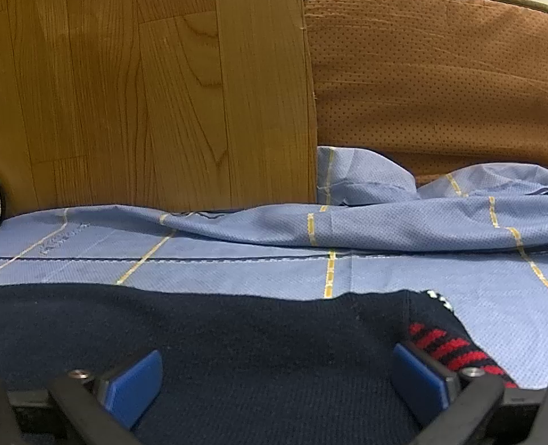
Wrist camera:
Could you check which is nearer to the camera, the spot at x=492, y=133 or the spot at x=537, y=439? The spot at x=537, y=439
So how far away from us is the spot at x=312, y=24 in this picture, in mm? About 377 mm
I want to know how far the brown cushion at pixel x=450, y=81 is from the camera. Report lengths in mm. About 378 mm
